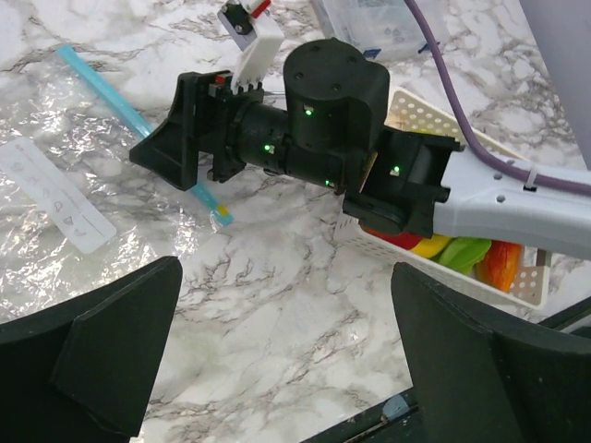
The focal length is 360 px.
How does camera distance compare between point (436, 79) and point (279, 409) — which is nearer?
point (279, 409)

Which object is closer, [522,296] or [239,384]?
[239,384]

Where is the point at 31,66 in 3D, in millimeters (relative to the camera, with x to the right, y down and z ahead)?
(-296, -177, 398)

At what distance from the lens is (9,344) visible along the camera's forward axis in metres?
0.062

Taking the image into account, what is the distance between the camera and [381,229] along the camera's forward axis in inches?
11.87

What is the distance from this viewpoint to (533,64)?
2.311 ft

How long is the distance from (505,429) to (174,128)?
0.314 meters

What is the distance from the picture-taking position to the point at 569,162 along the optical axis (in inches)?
26.64

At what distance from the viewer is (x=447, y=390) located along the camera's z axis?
9.2 centimetres

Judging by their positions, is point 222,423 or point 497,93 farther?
point 497,93

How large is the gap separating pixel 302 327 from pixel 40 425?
0.379 m

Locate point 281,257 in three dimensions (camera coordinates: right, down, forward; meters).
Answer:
(-0.021, 0.040, 0.447)

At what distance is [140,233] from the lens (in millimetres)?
399

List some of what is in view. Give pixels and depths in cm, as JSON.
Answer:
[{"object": "white basket", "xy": [517, 286], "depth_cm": 50.5}]

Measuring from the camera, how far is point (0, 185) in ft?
1.195

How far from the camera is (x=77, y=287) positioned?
367 mm

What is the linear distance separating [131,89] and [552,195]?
1.443 feet

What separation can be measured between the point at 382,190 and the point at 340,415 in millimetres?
295
